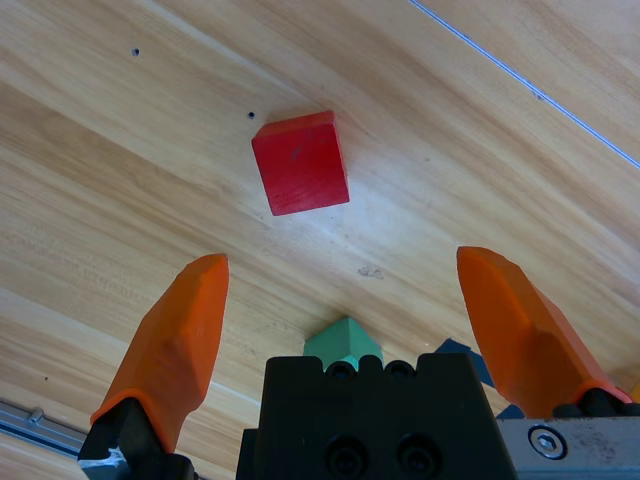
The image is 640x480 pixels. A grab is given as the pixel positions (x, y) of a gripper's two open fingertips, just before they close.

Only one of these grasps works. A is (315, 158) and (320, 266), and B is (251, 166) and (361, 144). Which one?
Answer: B

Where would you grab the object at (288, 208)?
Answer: [[250, 168], [362, 145]]

